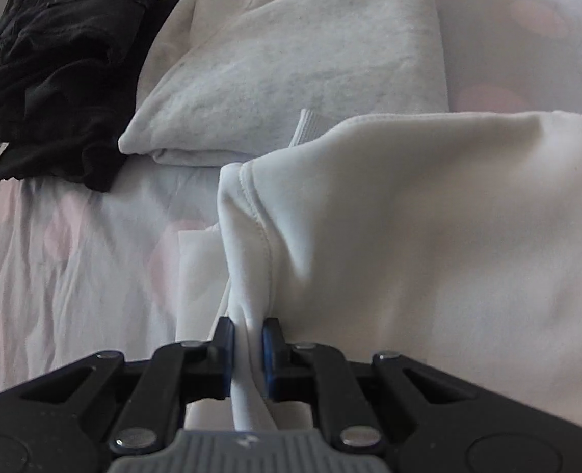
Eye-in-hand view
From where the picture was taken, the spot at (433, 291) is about 16 centimetres away.
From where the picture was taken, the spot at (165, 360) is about 9 centimetres away.
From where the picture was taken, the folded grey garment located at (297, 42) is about 26 centimetres away.
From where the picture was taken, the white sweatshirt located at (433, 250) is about 16 centimetres away.
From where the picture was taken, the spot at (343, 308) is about 15 centimetres away.
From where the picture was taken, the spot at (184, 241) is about 26 centimetres away.
